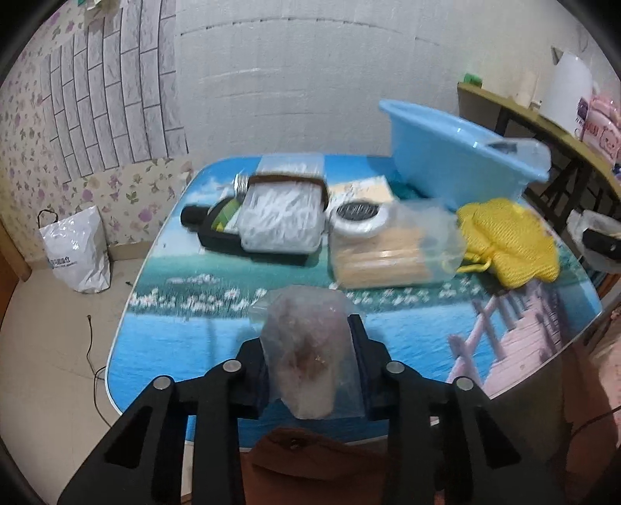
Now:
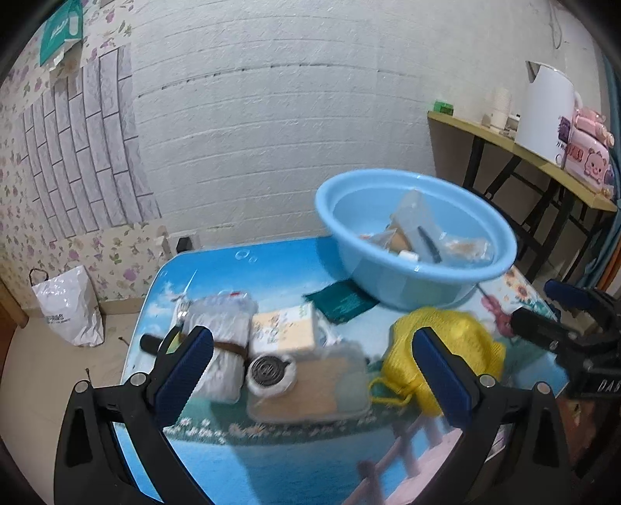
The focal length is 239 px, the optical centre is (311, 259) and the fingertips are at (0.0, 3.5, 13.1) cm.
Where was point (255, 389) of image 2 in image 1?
[346, 226]
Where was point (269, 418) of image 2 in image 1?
[359, 265]
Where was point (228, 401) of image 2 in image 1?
[309, 245]
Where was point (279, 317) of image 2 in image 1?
[352, 185]
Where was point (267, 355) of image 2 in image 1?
[351, 202]
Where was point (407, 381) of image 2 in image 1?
[483, 248]
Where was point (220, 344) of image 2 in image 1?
[306, 179]
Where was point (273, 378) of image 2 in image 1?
[366, 214]
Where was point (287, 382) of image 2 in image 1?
[382, 217]
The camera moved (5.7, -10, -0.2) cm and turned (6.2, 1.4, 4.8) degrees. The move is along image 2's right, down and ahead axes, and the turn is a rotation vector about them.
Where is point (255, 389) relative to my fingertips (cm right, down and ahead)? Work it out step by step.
In image 1: (346, 226)
Lens distortion: too large to triangulate
Estimated depth ≈ 15.0 cm
Right of the camera ≈ -4.0 cm
Down from the camera ≈ 9.4 cm
From the fingertips = (right, down, depth) - fingertips = (-4.0, 9.4, 15.0) - (0.0, 3.5, 13.1) = (-4.0, 5.9, 1.9) cm
Between the fingers? no
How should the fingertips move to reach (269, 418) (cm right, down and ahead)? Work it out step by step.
In image 1: (359, 265)
Lens distortion: too large to triangulate
Estimated depth ≈ 14.5 cm
Right of the camera ≈ -3.1 cm
Down from the camera ≈ 11.7 cm
From the fingertips = (right, down, depth) - fingertips = (-3.1, 11.7, 14.5) - (0.0, 3.5, 13.1) = (-3.1, 8.2, 1.4) cm
Between the fingers? no
